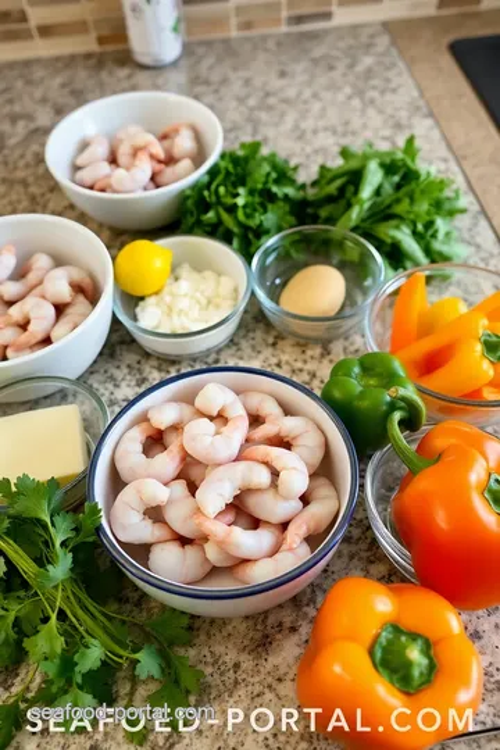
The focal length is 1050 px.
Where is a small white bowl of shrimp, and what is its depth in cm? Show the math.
Location: (224, 489)
Edge pixels: (102, 511), (357, 467)
Apparent span = sqrt((357 - 102)**2 + (511 - 467)**2) = 259 px
Real span ~ 16.0 cm
Distance from the camera = focal length * real span / apparent span = 1050 * 16.0 / 259 = 64.9 cm
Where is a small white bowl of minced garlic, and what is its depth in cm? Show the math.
Location: (189, 300)
Edge pixels: (138, 342), (240, 257)
Apparent span = sqrt((240 - 138)**2 + (342 - 257)**2) = 133 px
Real span ~ 9.9 cm
Distance from the camera = focal length * real span / apparent span = 1050 * 9.9 / 133 = 78.2 cm
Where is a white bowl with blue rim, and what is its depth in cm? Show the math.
Location: (221, 581)
Edge pixels: (132, 578), (327, 406)
Apparent span = sqrt((327 - 132)**2 + (578 - 406)**2) = 260 px
Real span ~ 16.0 cm
Distance from the camera = focal length * real span / apparent span = 1050 * 16.0 / 260 = 64.6 cm
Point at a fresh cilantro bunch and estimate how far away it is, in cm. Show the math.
Location: (390, 204)
Edge pixels: (318, 172), (464, 249)
Apparent span = sqrt((464 - 318)**2 + (249 - 172)**2) = 165 px
Real span ~ 12.8 cm
Distance from the camera = focal length * real span / apparent span = 1050 * 12.8 / 165 = 81.5 cm
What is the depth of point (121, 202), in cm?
80.3
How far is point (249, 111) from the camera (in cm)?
98.0
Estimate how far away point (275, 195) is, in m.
0.820
